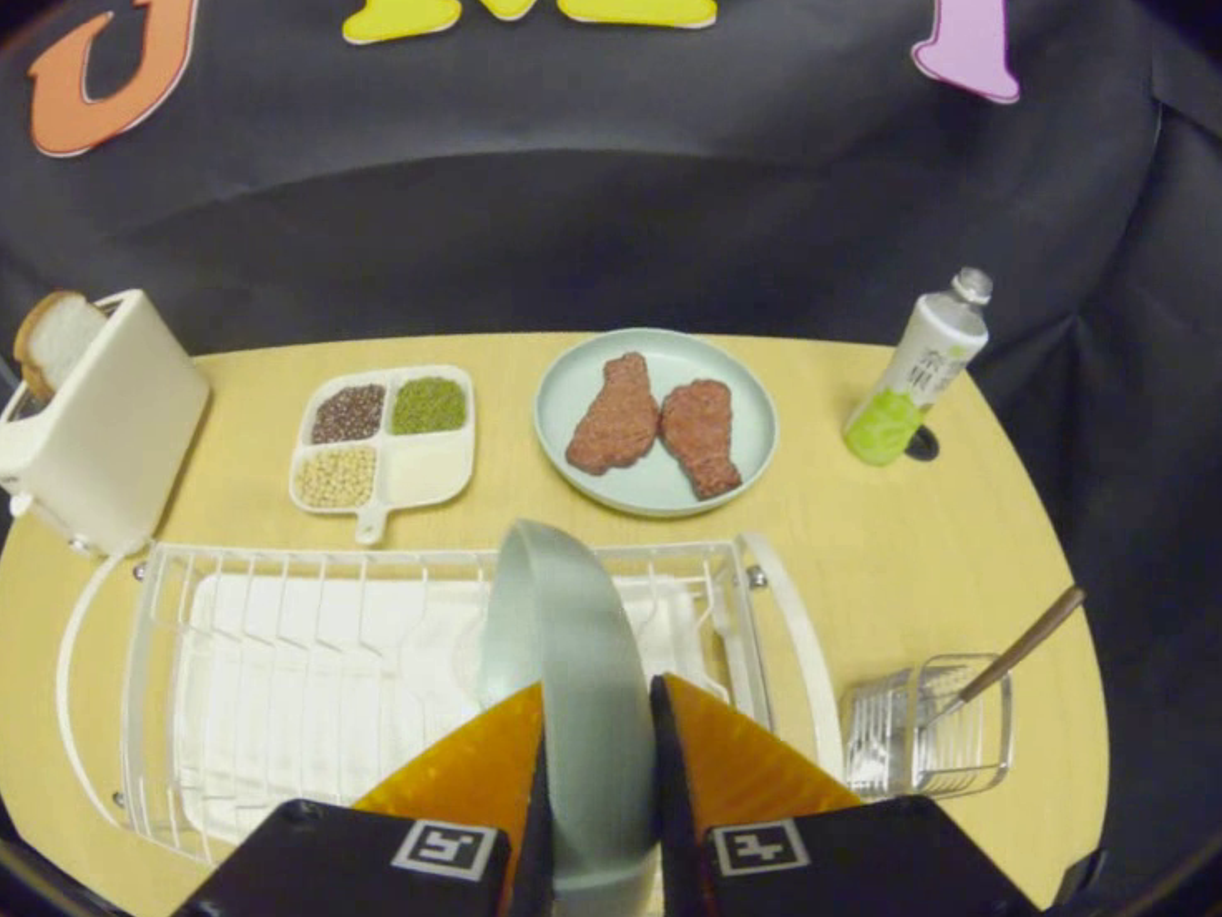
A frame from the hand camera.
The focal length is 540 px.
If the gripper traveled in a straight line from the camera to each object, which trip would be longer, the tilted bottle at x=917, y=369 or the spoon at x=1018, y=650? Answer: the tilted bottle
Would cropping away the right half of this picture keep the spoon at x=1018, y=650 in view? Answer: no
Which way should the camera pan to push the tilted bottle at x=917, y=369 further from the centre of the view, left or right? Answer: left
If this photo were flipped top-to-bottom, on which side would the tilted bottle at x=917, y=369 appear, right or left? Answer: right
